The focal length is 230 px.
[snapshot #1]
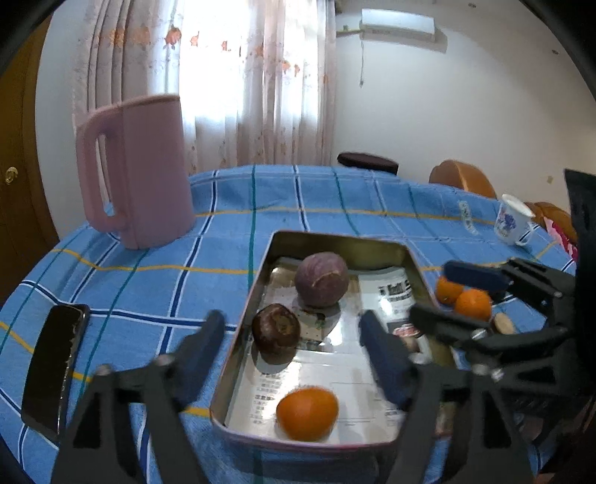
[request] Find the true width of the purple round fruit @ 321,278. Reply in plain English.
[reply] Best guess: 48 mm.
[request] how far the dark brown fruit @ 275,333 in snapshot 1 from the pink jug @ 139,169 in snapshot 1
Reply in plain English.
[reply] Around 262 mm, point to point.
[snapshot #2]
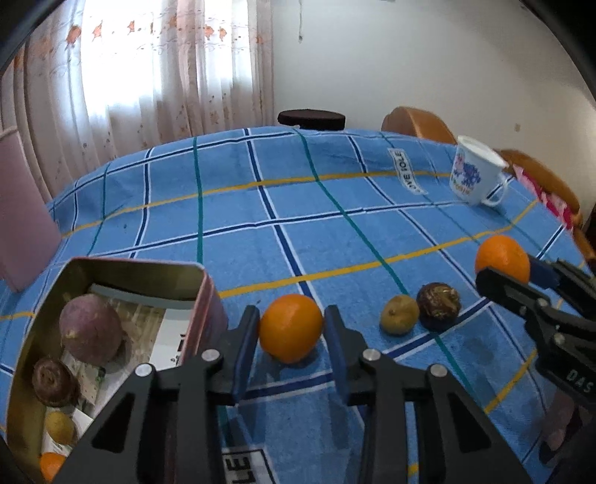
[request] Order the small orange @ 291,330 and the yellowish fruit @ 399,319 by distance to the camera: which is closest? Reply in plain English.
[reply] The small orange is closer.
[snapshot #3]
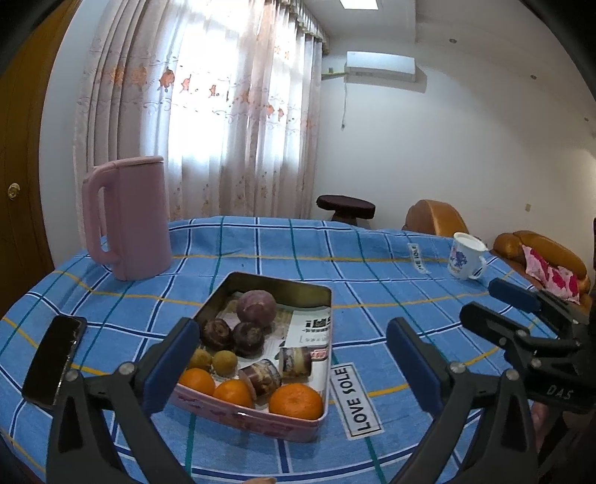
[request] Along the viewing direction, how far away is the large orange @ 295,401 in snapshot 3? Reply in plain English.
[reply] That's 158 mm.
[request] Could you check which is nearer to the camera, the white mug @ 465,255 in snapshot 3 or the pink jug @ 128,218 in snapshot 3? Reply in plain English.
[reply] That's the pink jug.
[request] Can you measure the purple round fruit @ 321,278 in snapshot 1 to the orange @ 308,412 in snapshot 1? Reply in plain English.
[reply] 107 mm or so.
